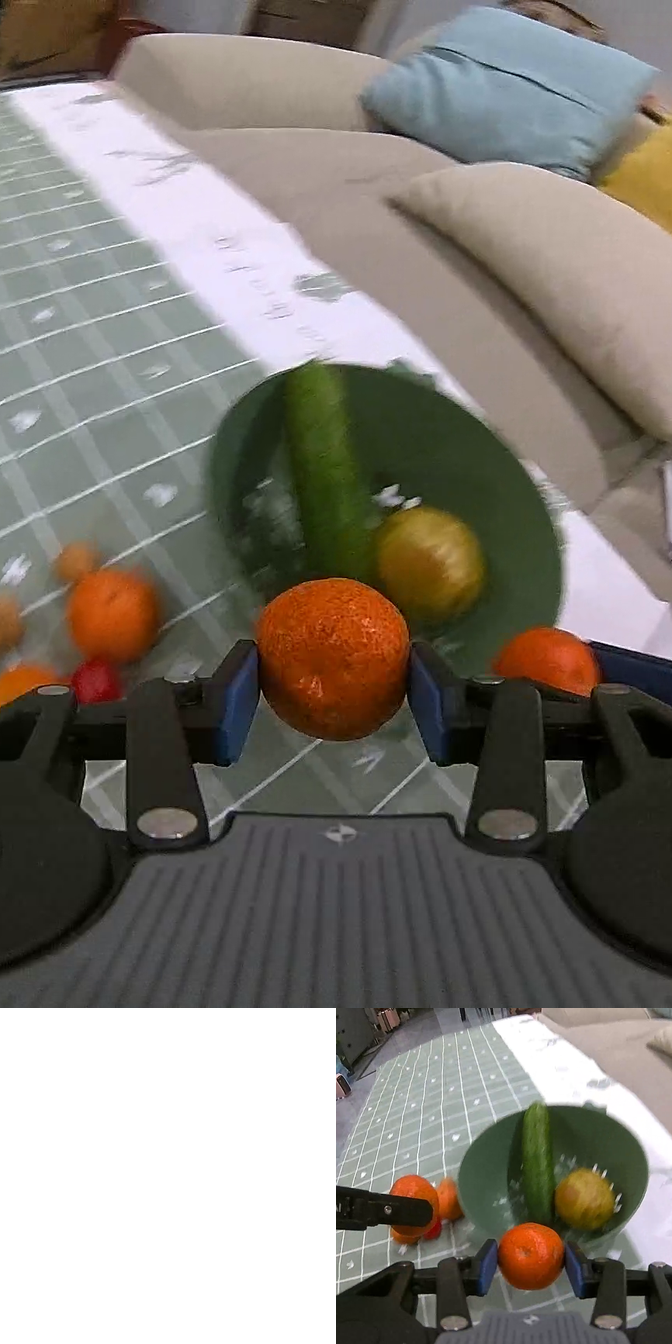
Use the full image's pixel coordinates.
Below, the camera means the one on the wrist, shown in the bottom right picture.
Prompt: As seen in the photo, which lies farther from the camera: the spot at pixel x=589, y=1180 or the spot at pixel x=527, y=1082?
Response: spot at pixel x=527, y=1082

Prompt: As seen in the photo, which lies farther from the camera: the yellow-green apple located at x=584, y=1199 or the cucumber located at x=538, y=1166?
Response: cucumber

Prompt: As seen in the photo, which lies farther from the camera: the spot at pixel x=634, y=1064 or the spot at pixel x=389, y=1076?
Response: spot at pixel x=389, y=1076

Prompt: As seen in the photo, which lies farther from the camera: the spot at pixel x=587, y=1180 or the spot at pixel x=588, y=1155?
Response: spot at pixel x=588, y=1155

